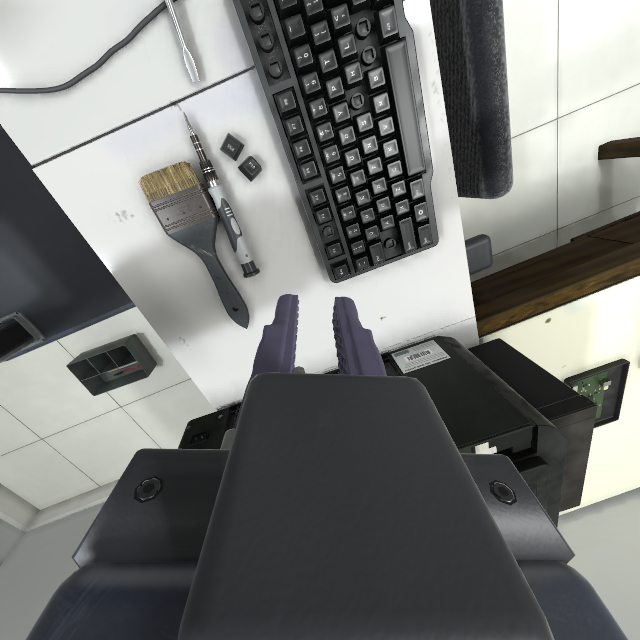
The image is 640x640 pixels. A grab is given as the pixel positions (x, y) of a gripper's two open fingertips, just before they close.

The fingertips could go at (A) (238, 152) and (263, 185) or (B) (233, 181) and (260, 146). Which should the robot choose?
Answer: B

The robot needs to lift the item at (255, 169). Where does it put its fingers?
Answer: [[237, 183], [265, 152]]

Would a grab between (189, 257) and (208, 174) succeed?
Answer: No

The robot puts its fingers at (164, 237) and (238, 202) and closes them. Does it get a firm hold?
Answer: Yes

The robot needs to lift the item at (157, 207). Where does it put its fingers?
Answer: [[171, 247], [244, 213]]

